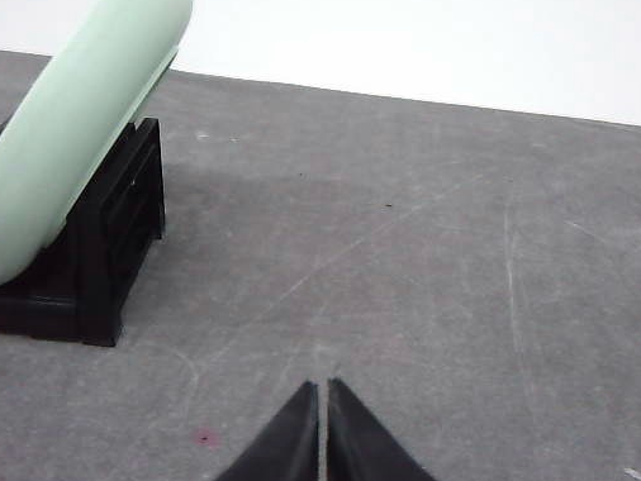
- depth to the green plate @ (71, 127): 210 millimeters
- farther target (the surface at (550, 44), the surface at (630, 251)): the surface at (550, 44)
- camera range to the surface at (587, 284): 386 millimeters
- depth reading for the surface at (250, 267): 362 millimeters
